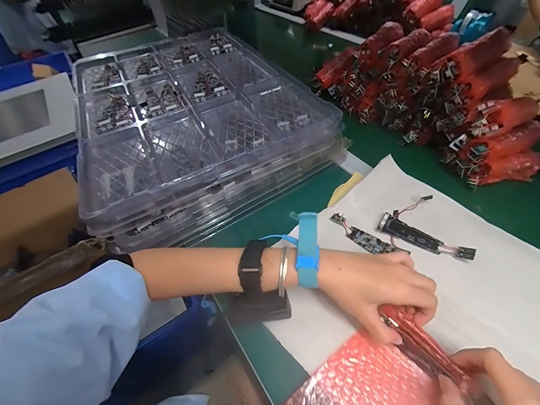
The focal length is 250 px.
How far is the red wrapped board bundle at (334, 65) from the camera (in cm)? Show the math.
Edge pixels: (352, 46), (319, 86)
True size: about 12.3 cm
Size in pixels = sqrt((352 - 319)^2 + (86 - 46)^2) = 52 px
Distance from the camera = focal length * true size / size in pixels = 250 * 12.3 / 52 = 59.1 cm
